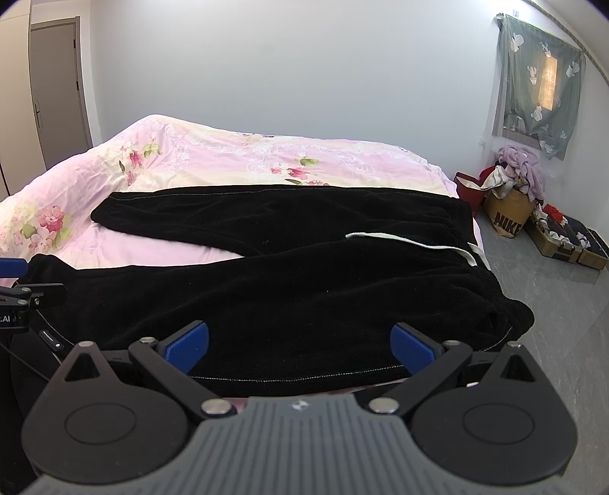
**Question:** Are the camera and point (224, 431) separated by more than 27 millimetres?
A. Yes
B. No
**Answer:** A. Yes

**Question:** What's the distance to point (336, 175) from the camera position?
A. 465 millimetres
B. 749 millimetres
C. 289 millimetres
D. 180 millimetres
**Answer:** B. 749 millimetres

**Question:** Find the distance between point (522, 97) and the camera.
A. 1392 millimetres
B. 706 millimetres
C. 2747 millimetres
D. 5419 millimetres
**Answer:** A. 1392 millimetres

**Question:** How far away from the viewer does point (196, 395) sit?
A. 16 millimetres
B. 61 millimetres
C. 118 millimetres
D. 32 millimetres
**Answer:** B. 61 millimetres

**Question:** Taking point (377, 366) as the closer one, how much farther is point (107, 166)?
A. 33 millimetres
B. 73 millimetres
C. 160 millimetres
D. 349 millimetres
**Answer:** D. 349 millimetres

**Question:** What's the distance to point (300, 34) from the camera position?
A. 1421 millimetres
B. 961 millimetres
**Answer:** A. 1421 millimetres

